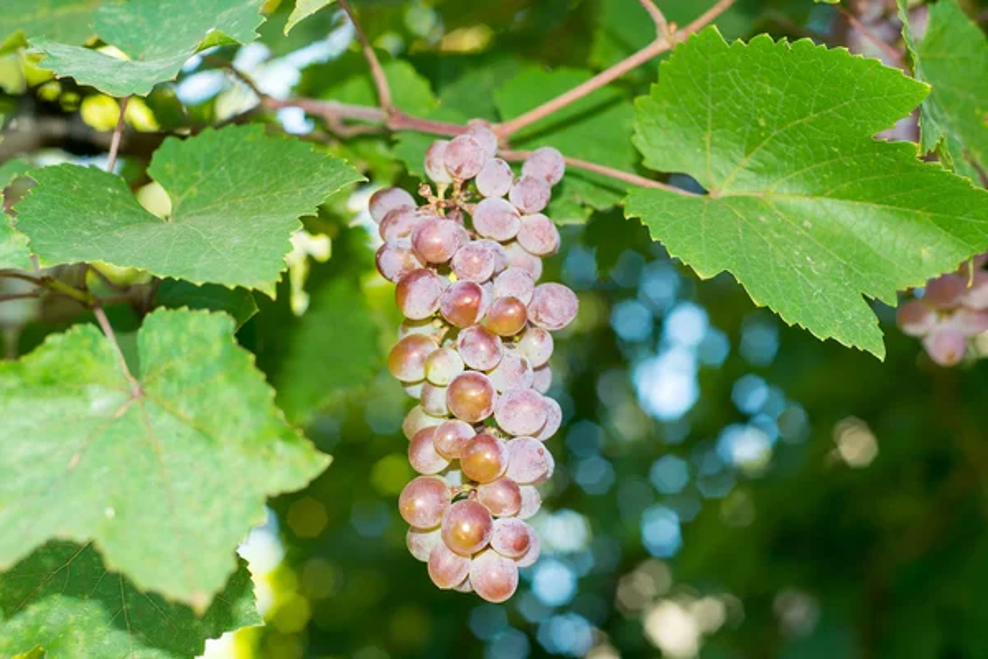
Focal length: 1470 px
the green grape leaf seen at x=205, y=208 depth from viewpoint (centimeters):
55.1
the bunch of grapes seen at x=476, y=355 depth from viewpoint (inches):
20.8
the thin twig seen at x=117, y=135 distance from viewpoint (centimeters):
57.3
